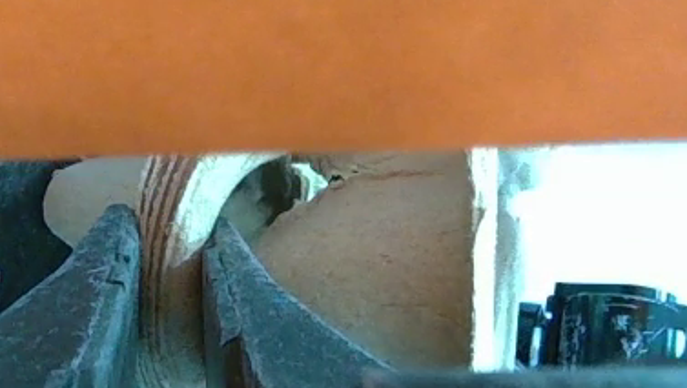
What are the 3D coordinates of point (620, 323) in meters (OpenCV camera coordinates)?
(0.132, 0.062, 0.425)

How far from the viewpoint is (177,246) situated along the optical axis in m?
0.135

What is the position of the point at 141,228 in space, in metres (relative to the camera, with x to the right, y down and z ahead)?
(-0.037, 0.006, 0.140)

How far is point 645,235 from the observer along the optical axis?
74.9 centimetres

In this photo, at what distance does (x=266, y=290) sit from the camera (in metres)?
0.104

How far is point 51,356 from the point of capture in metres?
0.078

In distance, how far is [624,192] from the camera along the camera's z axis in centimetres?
74.4

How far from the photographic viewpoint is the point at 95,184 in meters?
0.168

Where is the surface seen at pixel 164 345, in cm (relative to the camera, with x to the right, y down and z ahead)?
(-3.1, 2.6, 13.3)

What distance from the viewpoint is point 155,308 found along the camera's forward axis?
5.23 inches

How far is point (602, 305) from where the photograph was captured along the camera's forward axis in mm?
434

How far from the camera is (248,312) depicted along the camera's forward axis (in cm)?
9.6
